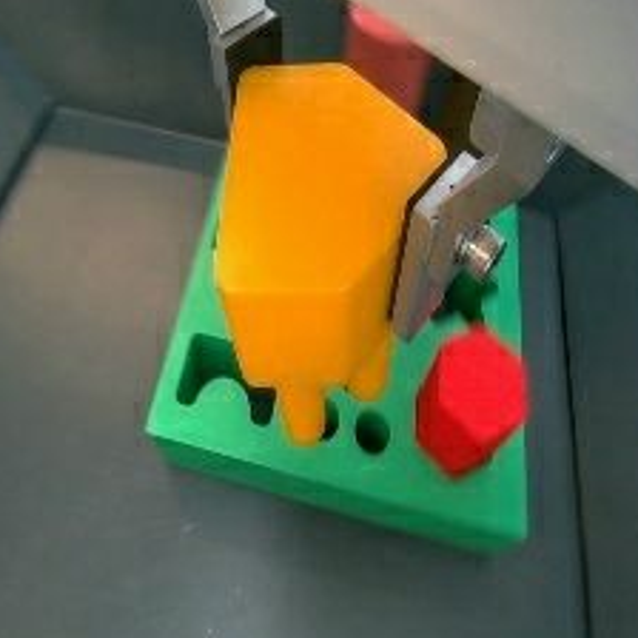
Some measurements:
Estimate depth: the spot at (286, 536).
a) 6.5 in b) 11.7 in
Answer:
b
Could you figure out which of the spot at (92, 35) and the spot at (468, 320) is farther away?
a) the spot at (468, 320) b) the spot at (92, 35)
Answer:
b
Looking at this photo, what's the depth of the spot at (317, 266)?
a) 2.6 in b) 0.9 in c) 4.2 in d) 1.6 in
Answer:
c
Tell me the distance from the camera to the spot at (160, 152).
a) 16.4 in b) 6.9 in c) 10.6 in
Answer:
a
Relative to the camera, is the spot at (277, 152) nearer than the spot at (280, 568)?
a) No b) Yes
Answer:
b
